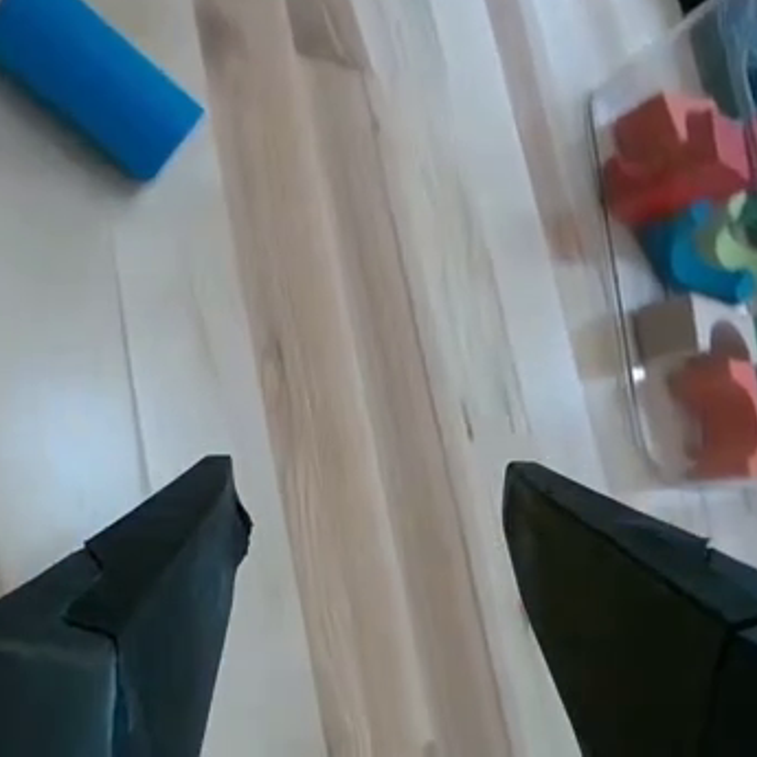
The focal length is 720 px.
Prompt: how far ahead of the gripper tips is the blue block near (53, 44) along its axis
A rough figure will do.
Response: 12 cm.

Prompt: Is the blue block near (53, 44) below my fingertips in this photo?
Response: No.

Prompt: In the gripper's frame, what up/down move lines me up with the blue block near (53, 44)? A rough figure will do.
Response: Up: 7 cm.

